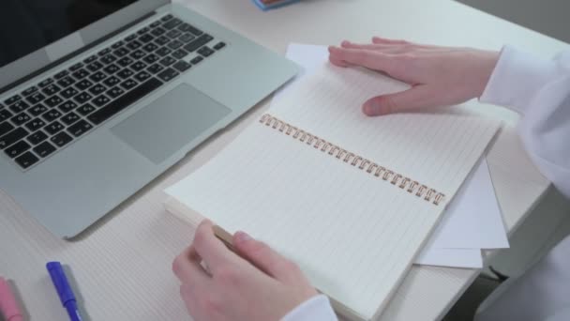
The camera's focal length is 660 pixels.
In terms of distance to the camera, which is greater: the stack of white paper at (459, 216) or the laptop key at (124, 101)? laptop key
Tell me how far it is between the laptop trackpad at (170, 122) and the stack of white paper at (459, 216). (in centimetres) Leave out the unit. 32.6
Looking at this photo, what's the depth of the laptop trackpad at (170, 122) (centimetres)? Leave out the unit. 73.1
What is the true 3D distance from the laptop key at (124, 101) to pixel (172, 226) (centimetres)? Leave out the unit. 17.7
Tell me the distance from the viewpoint to the notebook spiral binding at (355, 160). (in centimetres) Leave out the unit. 68.0
Camera-to-grid paper page at (391, 133) range (centimetres)? Leave out the unit. 71.2
